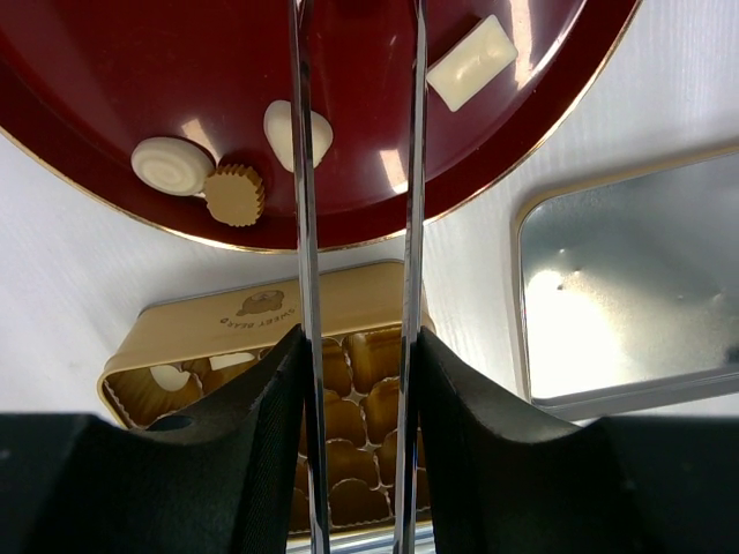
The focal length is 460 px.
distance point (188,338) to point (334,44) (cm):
16.3
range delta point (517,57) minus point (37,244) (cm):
-4.6
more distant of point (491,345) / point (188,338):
point (491,345)
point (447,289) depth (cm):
27.9
